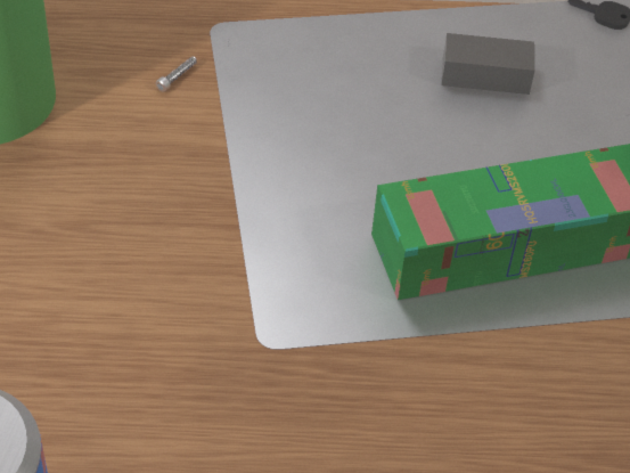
The distance between the camera and the bolt seen at (174, 74) comes out to 72 centimetres.
The distance between the camera and the surface at (467, 271) comes out to 62 centimetres.
The distance between the camera and the key seen at (606, 13) comes out to 78 centimetres.
The distance between the camera and the surface at (399, 290) comes out to 62 centimetres.
The distance between the camera and the block seen at (488, 63) comes out to 72 centimetres.
